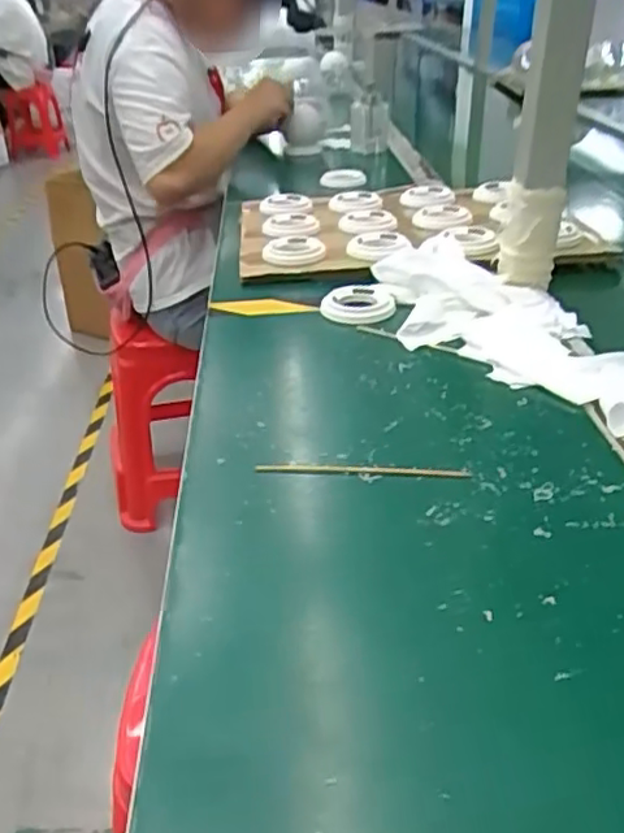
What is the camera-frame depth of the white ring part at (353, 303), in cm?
77.8
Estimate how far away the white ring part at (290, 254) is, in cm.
89.8
